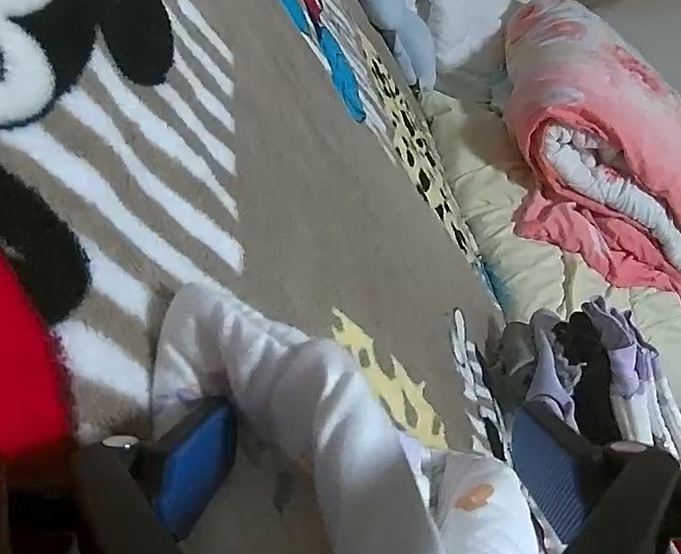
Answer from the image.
Operator: Given the pink quilt at column 625, row 154 and the spot at column 191, row 103, return the one closer to the camera.
Robot: The spot at column 191, row 103
Operator: How far back from the lens is the spot at column 676, row 71?
Robot: 158.8 centimetres
Operator: Between the spot at column 582, row 358 and the spot at column 394, row 244, what's the distance?
Robot: 25.6 centimetres
